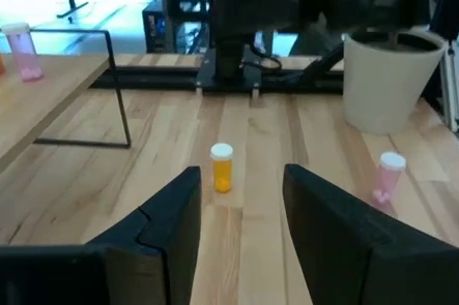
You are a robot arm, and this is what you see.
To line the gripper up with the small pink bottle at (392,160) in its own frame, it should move 19.2 centimetres to the right and 11.3 centimetres down.
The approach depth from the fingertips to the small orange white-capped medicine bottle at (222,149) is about 26.8 centimetres.
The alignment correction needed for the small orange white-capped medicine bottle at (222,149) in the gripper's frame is 0.3 centimetres to the right and 11.2 centimetres down.
